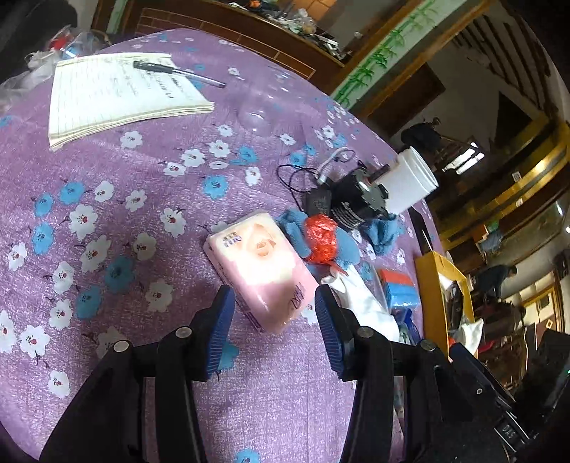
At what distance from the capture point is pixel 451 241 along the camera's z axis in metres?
1.763

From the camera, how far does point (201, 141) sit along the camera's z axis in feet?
0.646

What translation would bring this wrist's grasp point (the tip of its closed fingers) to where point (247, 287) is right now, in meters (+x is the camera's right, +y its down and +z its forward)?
(-0.016, -0.002, 0.000)

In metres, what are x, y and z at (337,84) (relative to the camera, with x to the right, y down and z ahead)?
(0.333, -0.766, 0.908)

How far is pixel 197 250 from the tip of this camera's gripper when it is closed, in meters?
0.059

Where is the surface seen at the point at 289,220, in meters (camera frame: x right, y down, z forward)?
(0.014, -0.011, 0.196)

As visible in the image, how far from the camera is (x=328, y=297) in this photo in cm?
9.9

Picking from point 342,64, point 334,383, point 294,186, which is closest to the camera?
point 334,383

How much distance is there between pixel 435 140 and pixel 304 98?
9.966ft

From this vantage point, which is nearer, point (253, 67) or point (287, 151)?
point (287, 151)

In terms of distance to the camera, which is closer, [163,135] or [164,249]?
[164,249]

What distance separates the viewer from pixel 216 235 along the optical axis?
5.31 inches

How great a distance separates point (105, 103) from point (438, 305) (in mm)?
501

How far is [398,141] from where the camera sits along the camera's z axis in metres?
3.812

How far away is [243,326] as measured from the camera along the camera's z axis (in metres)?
0.138

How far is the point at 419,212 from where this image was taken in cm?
46.2

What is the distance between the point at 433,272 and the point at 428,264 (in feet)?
0.069

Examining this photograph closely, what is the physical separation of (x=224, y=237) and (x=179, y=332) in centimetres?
7.1

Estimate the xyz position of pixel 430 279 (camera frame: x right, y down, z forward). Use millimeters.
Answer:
(256, 75, 287)

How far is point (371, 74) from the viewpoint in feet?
3.020

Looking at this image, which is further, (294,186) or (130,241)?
(294,186)

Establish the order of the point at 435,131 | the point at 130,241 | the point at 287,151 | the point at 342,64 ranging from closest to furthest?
1. the point at 130,241
2. the point at 287,151
3. the point at 342,64
4. the point at 435,131

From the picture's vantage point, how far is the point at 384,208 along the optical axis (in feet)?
0.738

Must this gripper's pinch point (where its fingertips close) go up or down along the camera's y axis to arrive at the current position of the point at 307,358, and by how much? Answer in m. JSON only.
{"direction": "down", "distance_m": 0.062}

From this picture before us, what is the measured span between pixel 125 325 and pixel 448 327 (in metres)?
0.442

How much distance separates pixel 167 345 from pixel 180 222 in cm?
9.5

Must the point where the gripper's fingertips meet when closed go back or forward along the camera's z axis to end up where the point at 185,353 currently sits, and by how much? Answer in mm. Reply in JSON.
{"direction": "back", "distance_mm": 64}
